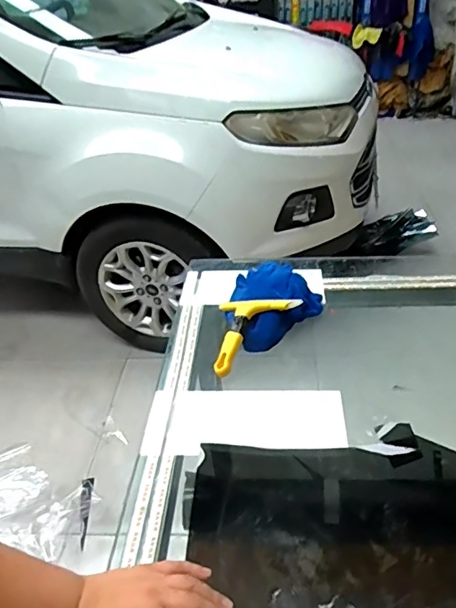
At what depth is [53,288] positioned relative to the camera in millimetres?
2197

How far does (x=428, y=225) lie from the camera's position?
2.41m

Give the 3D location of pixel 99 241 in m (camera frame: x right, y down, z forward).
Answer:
(-0.465, -0.224, 1.864)

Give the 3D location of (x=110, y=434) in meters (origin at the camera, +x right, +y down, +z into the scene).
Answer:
(-0.420, 0.466, 1.806)

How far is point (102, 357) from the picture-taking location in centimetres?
209.8

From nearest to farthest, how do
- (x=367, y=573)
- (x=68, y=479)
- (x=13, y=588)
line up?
(x=13, y=588) < (x=367, y=573) < (x=68, y=479)

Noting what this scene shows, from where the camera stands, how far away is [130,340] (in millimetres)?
2175

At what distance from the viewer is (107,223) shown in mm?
1815

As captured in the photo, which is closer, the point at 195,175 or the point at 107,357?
the point at 195,175

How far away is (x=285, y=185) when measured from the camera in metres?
1.72

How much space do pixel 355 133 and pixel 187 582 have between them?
1.64 metres

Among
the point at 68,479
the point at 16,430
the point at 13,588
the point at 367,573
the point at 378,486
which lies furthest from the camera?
the point at 16,430

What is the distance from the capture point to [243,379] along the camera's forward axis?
96.67 inches

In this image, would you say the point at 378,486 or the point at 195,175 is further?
the point at 195,175

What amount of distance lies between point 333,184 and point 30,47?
47.64 inches

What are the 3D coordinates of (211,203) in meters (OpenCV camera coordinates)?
(-0.056, -0.334, 1.711)

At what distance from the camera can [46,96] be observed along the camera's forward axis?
1.71 metres

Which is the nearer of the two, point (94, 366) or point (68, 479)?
point (68, 479)

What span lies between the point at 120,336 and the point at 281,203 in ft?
2.98

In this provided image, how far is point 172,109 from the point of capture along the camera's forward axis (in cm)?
170.7

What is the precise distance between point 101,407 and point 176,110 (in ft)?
3.69

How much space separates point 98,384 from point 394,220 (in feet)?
5.25

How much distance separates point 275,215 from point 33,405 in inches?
47.19
